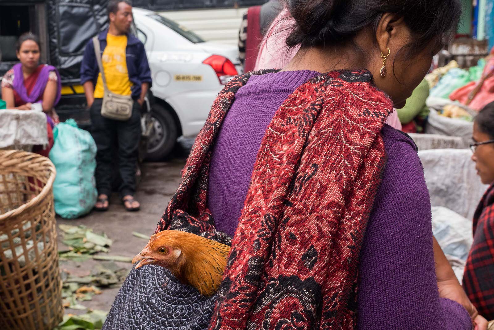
From the viewpoint of this photo, the white plastic sack seen at (453, 237) is 4.20 m away.
